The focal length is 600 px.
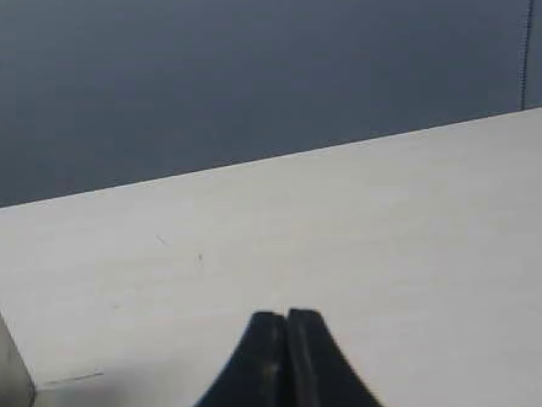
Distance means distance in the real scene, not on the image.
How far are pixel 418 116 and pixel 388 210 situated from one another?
448mm

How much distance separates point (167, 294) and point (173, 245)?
7.7 cm

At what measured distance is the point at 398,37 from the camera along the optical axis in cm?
89.7

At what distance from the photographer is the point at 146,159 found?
946 mm

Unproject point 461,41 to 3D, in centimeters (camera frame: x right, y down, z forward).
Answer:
(29.0, -24.7, 91.2)

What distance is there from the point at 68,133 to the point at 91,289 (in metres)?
0.441

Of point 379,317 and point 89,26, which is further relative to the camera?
point 89,26

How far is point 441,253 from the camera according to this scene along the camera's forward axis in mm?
486

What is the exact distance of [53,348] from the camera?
477mm

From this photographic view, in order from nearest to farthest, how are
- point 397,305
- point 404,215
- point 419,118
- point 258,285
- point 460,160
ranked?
point 397,305 → point 258,285 → point 404,215 → point 460,160 → point 419,118

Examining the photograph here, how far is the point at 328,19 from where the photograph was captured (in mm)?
873

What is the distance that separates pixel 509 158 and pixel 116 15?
0.553 meters

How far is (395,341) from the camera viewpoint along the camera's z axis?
1.347ft

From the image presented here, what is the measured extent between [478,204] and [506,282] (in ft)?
0.369

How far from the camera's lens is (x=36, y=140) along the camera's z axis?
0.915 meters

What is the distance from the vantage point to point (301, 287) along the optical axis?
48.2cm

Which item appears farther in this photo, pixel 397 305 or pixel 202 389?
pixel 397 305

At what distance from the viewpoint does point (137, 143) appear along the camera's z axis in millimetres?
932

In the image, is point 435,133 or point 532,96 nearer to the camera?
point 435,133

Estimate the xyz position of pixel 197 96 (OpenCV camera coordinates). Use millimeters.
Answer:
(-110, -160, 906)

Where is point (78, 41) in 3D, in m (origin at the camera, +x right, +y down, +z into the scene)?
(-0.268, -0.226, 0.851)

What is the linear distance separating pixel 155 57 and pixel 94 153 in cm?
17.9

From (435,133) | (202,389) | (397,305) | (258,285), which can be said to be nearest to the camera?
(202,389)
